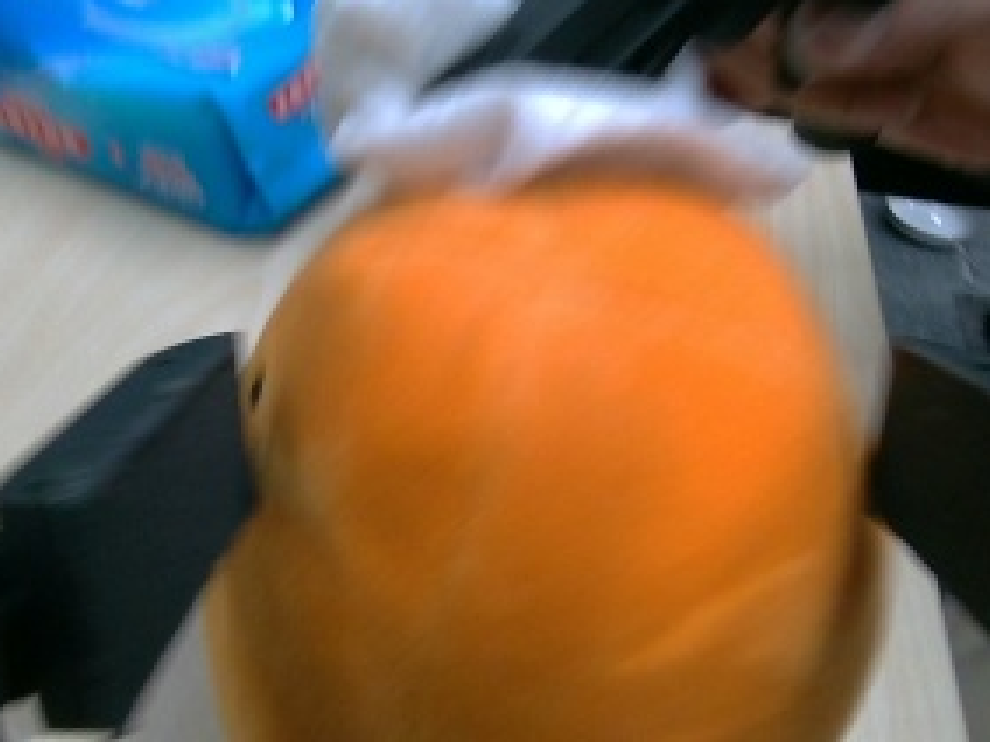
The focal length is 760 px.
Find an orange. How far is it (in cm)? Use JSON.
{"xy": [540, 463], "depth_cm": 8.5}
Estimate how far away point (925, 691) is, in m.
0.192
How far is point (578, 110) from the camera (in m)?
0.100
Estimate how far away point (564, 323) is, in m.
0.080
